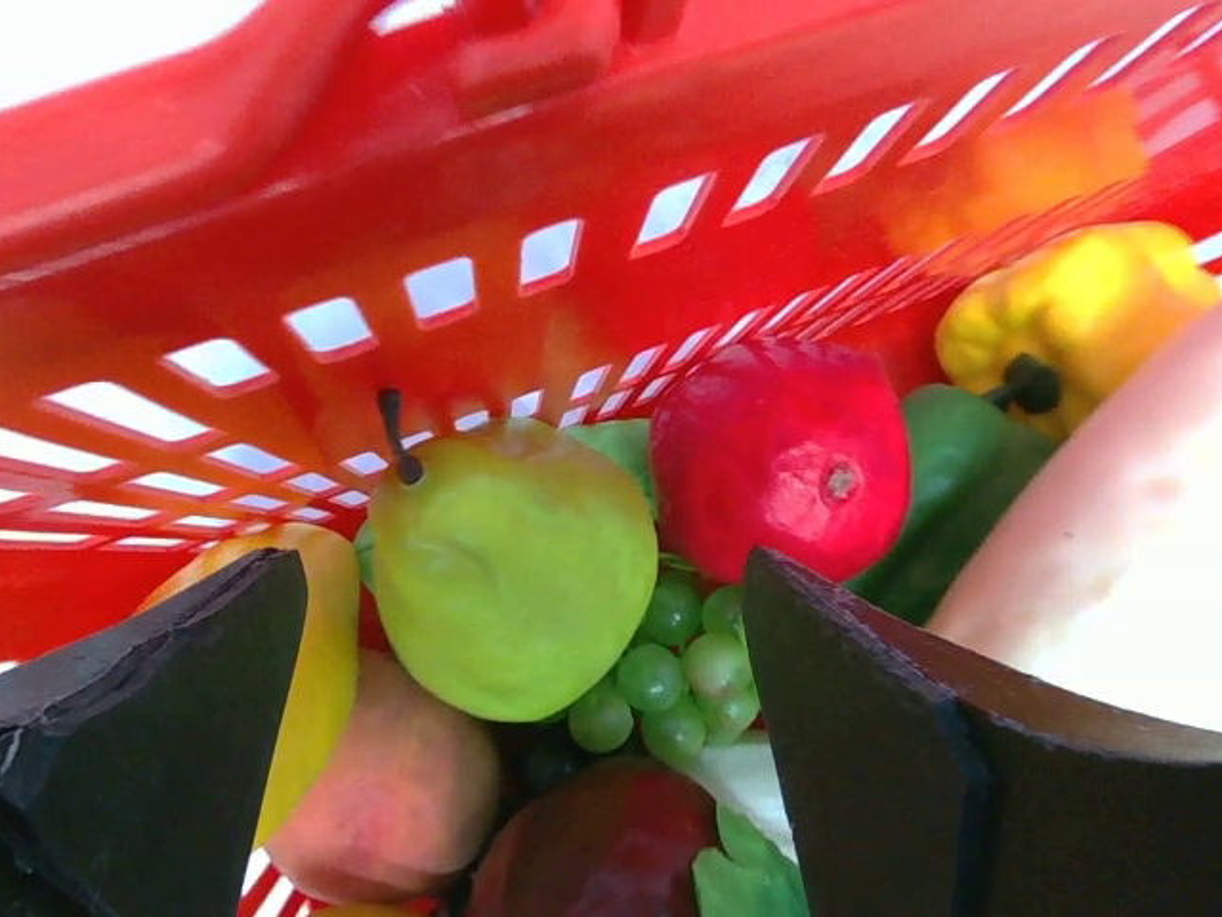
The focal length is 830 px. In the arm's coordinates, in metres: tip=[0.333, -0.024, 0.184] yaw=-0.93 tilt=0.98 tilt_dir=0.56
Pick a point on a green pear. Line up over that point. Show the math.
Green pear: pixel (510, 575)
Spot straight below the gripper: (510, 565)
Error right in the image ~ 0.000 m
Error up in the image ~ -0.002 m
Image right, in the arm's axes = (cos(yaw), sin(yaw)) = (cos(-0.93), sin(-0.93)) = (0.598, -0.802)
Image up, in the arm's axes = (-sin(yaw), cos(yaw)) = (0.802, 0.598)
Move = error right * image right + error up * image up = 0.000 * (0.598, -0.802) + (-0.002) * (0.802, 0.598) = (-0.002, -0.001) m
New position = tip + move = (0.333, -0.024) + (-0.002, -0.001) = (0.331, -0.025) m
Length of the move = sqrt((-0.002)**2 + (-0.001)**2) = 0.002 m
Lined up already (within 0.02 m)? 0.002 < 0.02, so yes
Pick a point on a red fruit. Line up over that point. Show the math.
Red fruit: pixel (778, 449)
Spot straight below the gripper: (510, 565)
Error right in the image ~ 0.070 m
Error up in the image ~ 0.028 m
Image right, in the arm's axes = (cos(yaw), sin(yaw)) = (cos(-0.93), sin(-0.93)) = (0.598, -0.802)
Image up, in the arm's axes = (-sin(yaw), cos(yaw)) = (0.802, 0.598)
Move = error right * image right + error up * image up = 0.070 * (0.598, -0.802) + 0.028 * (0.802, 0.598) = (0.064, -0.039) m
New position = tip + move = (0.333, -0.024) + (0.064, -0.039) = (0.397, -0.063) m
Length of the move = sqrt(0.064**2 + (-0.039)**2) = 0.075 m
Lined up already (within 0.02 m)? 0.075 >= 0.02, so no
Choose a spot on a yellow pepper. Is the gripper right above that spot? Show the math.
Yellow pepper: pixel (1074, 308)
Spot straight below the gripper: (510, 565)
Error right in the image ~ 0.182 m
Error up in the image ~ 0.078 m
Image right, in the arm's axes = (cos(yaw), sin(yaw)) = (cos(-0.93), sin(-0.93)) = (0.598, -0.802)
Image up, in the arm's axes = (-sin(yaw), cos(yaw)) = (0.802, 0.598)
Move = error right * image right + error up * image up = 0.182 * (0.598, -0.802) + 0.078 * (0.802, 0.598) = (0.171, -0.099) m
New position = tip + move = (0.333, -0.024) + (0.171, -0.099) = (0.504, -0.123) m
Length of the move = sqrt(0.171**2 + (-0.099)**2) = 0.198 m
Lined up (within 0.02 m)? 0.198 >= 0.02, so no
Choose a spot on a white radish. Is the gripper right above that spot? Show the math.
White radish: pixel (1161, 518)
Spot straight below the gripper: (510, 565)
Error right in the image ~ 0.154 m
Error up in the image ~ 0.010 m
Image right, in the arm's axes = (cos(yaw), sin(yaw)) = (cos(-0.93), sin(-0.93)) = (0.598, -0.802)
Image up, in the arm's axes = (-sin(yaw), cos(yaw)) = (0.802, 0.598)
Move = error right * image right + error up * image up = 0.154 * (0.598, -0.802) + 0.010 * (0.802, 0.598) = (0.100, -0.118) m
New position = tip + move = (0.333, -0.024) + (0.100, -0.118) = (0.433, -0.142) m
Length of the move = sqrt(0.100**2 + (-0.118)**2) = 0.155 m
Lined up (within 0.02 m)? 0.155 >= 0.02, so no
